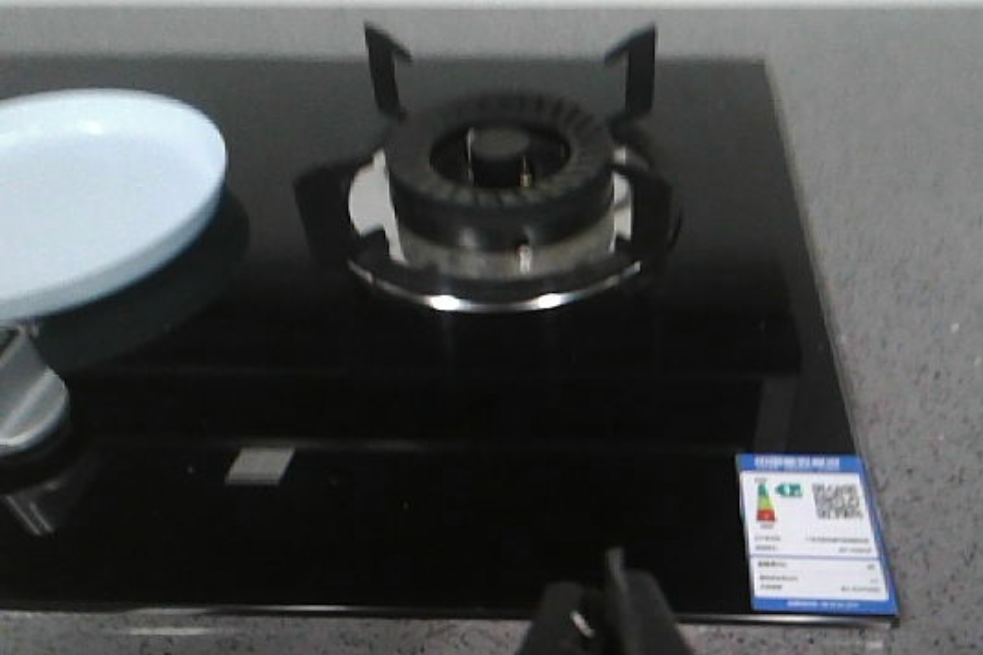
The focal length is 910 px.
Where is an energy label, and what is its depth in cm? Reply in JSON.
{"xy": [814, 534], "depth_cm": 31.2}
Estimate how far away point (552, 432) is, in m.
0.348
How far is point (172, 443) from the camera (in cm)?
34.7
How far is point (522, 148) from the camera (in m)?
0.429
